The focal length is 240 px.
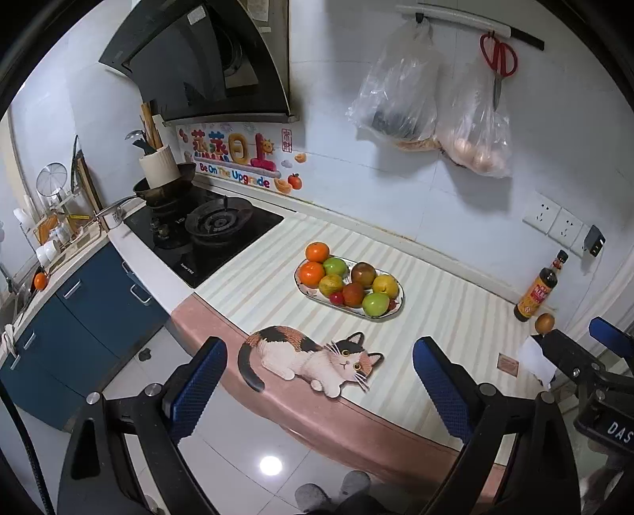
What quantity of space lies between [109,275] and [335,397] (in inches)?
47.30

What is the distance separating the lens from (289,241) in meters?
0.752

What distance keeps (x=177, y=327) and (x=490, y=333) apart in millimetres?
826

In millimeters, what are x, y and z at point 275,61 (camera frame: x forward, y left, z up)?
(462, 113, 550)

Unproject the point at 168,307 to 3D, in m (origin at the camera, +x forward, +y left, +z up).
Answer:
(0.554, 0.400, -0.102)

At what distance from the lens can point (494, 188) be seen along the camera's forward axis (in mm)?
455

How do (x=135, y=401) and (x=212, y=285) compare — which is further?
(x=212, y=285)

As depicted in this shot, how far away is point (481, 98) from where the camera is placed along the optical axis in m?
0.292

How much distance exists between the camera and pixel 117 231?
81.5 centimetres

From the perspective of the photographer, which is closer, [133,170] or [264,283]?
[264,283]

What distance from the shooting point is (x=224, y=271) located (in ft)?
2.137

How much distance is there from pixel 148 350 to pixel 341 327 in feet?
4.526

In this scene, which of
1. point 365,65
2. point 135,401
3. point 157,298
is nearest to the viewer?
point 135,401

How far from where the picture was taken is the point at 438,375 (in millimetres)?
86

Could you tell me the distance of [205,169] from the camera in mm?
1050

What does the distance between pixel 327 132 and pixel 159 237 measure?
2.265 feet

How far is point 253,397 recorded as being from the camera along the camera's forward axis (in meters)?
0.461

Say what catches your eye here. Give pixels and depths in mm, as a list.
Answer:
- desk [436, 317]: 553 mm
- yellow fruit [385, 286]: 542 mm
